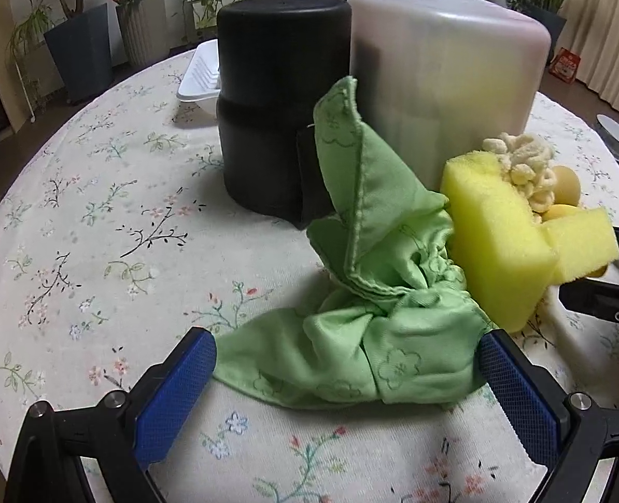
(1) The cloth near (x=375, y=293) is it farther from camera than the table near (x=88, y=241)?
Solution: No
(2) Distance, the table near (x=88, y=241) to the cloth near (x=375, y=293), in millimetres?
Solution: 188
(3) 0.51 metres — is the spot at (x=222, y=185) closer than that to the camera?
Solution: Yes
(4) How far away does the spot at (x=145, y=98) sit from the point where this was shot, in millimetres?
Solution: 303
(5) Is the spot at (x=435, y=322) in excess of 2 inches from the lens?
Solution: Yes
